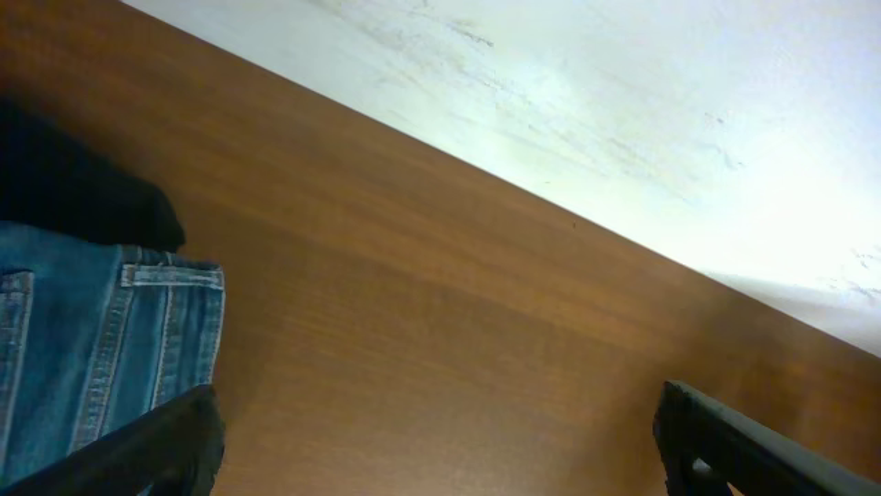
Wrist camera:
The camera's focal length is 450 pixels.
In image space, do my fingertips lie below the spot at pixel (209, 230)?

Yes.

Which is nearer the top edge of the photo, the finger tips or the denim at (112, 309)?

The denim at (112, 309).

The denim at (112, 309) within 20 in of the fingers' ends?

Yes.

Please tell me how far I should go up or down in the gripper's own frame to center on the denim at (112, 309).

2.9 in down.

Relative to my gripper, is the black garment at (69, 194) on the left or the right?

Left.

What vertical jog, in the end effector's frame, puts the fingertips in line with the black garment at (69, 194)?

1.2 in down.

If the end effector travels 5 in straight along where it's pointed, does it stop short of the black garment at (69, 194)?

Yes.

